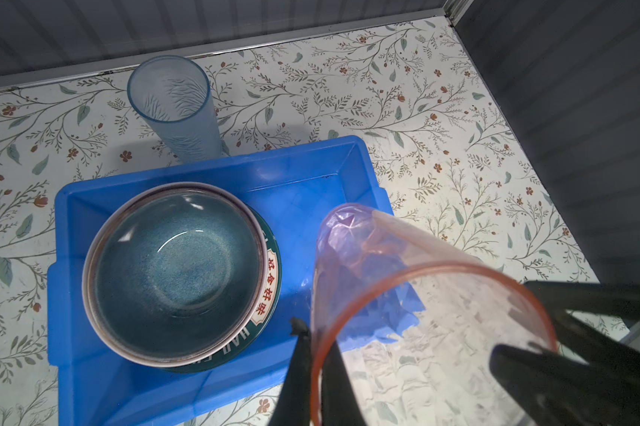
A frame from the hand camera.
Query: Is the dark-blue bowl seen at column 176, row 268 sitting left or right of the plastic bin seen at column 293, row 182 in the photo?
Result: Left.
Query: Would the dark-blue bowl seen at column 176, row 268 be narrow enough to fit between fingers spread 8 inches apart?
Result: Yes.
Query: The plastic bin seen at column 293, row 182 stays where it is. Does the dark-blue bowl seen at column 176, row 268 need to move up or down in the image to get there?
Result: Up.
